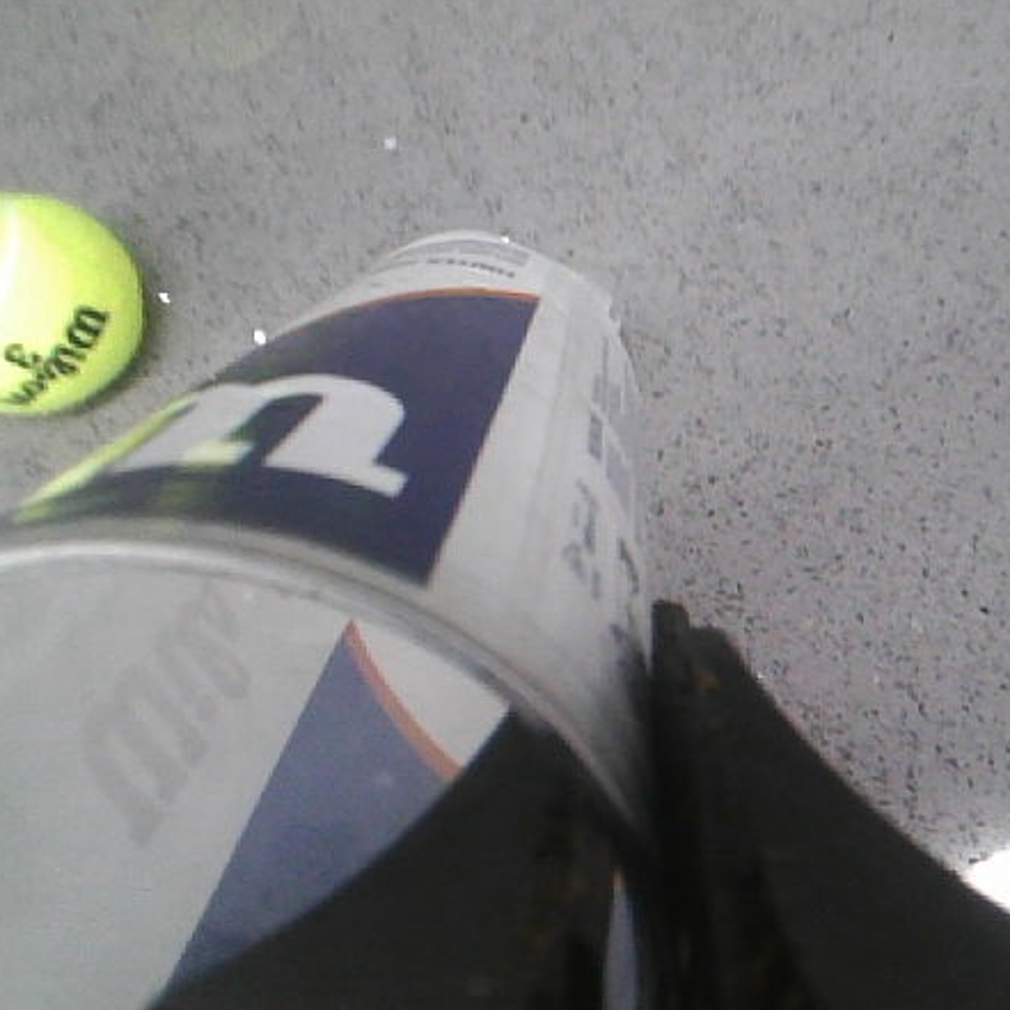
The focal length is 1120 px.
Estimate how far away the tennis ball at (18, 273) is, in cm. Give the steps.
Physical size ≈ 6.5 cm
Edge pixels: (18, 195), (18, 413)
Size in pixels = 413 - 195 = 218 px
Distance = focal length × physical size / size in pixels = 1120 × 6.5 / 218 = 33.4 cm
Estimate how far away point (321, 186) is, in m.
0.399
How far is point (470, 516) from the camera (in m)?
0.100
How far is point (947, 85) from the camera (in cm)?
39.2
